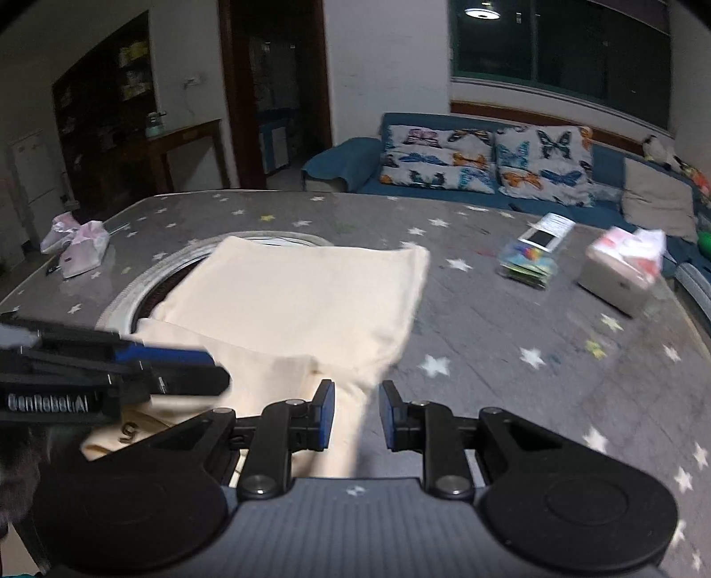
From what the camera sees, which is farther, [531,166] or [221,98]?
[221,98]

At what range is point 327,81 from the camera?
180.2 centimetres

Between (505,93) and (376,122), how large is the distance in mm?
995

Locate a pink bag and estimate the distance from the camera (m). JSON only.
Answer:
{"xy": [79, 244], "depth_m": 0.417}

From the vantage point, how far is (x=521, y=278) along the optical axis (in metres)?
0.34

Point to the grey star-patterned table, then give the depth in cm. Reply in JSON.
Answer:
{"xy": [511, 378], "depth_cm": 24.1}

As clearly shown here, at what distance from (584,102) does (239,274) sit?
8.775 feet

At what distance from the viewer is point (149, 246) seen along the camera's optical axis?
493mm

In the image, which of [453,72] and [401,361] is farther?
[453,72]

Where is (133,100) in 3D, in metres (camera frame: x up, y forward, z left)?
(2.045, 2.234, 2.170)

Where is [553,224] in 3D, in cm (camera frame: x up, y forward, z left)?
(13.2, 44.5, -31.5)

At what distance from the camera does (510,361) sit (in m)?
0.26

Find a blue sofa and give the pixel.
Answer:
(462, 200)

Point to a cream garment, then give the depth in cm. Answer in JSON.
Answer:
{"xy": [301, 302], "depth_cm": 33.1}

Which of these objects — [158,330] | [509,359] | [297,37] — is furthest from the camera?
[297,37]

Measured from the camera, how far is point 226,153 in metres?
2.31

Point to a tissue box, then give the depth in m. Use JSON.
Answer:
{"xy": [618, 279], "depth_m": 0.284}

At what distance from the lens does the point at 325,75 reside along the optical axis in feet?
5.84

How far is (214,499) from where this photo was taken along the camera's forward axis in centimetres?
4.8

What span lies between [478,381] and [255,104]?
2.83 meters

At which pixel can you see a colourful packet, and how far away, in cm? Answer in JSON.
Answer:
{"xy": [530, 260], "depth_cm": 35.4}

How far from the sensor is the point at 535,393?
8.92 inches

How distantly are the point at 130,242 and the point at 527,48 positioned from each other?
113.01 inches
